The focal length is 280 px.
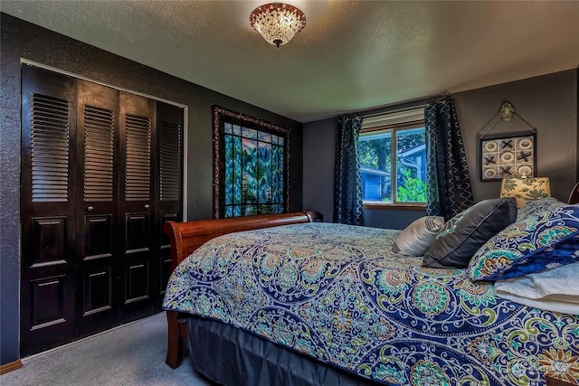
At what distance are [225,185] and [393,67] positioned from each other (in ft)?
7.45

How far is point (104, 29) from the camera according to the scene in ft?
6.87

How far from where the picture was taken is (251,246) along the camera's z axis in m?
1.66

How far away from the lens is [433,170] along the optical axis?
3.37 m

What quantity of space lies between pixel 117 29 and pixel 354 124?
9.81ft

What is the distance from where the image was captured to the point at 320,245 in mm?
1625

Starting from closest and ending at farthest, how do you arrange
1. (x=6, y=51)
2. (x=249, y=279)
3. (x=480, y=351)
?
(x=480, y=351) → (x=249, y=279) → (x=6, y=51)

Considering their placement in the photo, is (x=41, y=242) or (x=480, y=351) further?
(x=41, y=242)

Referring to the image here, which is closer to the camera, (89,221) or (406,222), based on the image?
(89,221)

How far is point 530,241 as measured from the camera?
3.00 ft

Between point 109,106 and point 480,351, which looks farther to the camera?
point 109,106

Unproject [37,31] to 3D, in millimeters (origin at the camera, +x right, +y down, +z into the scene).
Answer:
(-1877, -1207, 2061)

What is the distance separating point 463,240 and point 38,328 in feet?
9.28

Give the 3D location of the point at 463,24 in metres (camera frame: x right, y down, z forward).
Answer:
(1.26, -1.21, 1.99)

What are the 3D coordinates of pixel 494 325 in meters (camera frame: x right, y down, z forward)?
(0.67, 0.44, 0.91)

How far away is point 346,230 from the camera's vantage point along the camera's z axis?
2.48 meters

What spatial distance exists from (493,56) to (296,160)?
2848 mm

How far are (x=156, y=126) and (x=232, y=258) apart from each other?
1835 mm

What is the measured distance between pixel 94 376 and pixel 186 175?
6.14 ft

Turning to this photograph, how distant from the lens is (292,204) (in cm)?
457

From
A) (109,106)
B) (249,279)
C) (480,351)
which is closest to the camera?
(480,351)

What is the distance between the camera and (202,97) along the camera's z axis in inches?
126

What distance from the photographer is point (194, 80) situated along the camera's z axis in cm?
304
